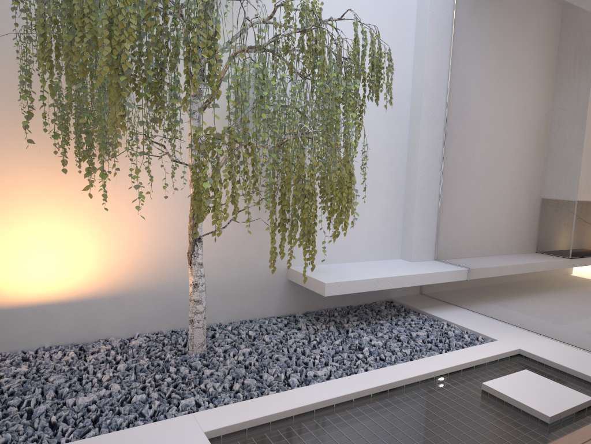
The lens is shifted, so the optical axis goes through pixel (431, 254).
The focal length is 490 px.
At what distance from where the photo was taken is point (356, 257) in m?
4.51

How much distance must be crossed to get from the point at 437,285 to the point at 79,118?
318 cm

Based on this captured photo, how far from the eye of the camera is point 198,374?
2864 mm

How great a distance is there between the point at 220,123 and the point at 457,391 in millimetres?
2587

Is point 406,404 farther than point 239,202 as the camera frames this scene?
No

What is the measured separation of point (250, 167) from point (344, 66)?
1.10 m

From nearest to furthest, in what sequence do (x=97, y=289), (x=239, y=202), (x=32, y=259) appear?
(x=32, y=259), (x=97, y=289), (x=239, y=202)

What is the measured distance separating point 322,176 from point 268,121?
0.58 m

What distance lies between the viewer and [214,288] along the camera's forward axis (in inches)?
148

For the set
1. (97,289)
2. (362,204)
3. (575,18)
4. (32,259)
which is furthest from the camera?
(362,204)

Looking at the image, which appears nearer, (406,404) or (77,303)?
(406,404)

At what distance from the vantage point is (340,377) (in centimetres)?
294

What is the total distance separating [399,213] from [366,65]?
4.50 ft

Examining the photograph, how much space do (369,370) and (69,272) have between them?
2.07 m

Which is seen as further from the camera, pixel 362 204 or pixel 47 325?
pixel 362 204

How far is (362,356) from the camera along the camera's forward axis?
3.26m

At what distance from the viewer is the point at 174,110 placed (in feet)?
7.63

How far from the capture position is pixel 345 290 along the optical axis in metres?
3.70

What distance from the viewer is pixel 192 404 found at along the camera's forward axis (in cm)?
248

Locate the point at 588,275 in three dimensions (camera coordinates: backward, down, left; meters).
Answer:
(-3.52, 0.15, -1.14)

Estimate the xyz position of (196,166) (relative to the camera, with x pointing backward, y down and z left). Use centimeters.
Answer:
(-241, -44, 118)

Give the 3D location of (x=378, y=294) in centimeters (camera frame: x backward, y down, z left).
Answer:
(-474, 39, 51)

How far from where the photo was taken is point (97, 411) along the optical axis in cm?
239
